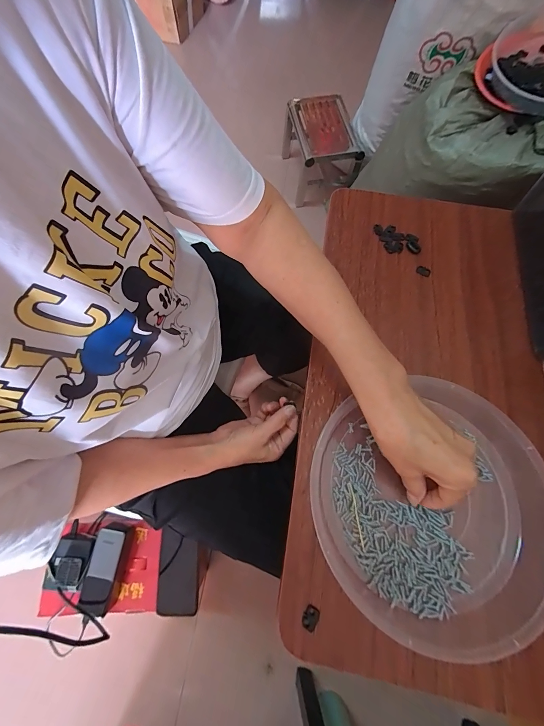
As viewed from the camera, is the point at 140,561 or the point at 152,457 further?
the point at 140,561

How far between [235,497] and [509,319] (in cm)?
45.1

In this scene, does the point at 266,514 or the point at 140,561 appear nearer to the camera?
the point at 266,514

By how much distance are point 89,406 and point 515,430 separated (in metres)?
0.414

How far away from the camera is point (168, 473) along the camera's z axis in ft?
1.283

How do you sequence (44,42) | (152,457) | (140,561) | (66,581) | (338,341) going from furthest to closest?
(140,561) > (66,581) > (152,457) > (338,341) > (44,42)

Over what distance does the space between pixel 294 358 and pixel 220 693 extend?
830mm

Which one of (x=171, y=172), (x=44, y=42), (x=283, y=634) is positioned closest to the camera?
(x=44, y=42)

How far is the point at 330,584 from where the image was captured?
0.331m

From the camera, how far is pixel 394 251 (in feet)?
1.443

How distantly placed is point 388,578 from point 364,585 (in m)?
0.025

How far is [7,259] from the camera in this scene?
0.143 metres

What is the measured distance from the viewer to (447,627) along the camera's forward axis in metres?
0.323

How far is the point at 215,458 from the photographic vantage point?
411 millimetres

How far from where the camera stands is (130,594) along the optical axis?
610 millimetres

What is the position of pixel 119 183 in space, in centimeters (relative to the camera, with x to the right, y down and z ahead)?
(-11.0, -13.0, 19.2)

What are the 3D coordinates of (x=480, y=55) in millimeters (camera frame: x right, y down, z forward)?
(443, -664, 600)

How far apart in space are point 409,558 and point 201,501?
0.822ft

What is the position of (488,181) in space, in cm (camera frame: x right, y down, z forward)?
(41.6, -36.1, 57.9)

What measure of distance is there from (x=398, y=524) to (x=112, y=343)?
1.094ft

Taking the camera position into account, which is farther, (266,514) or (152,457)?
(266,514)

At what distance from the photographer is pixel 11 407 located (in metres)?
0.187

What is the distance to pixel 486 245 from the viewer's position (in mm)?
456
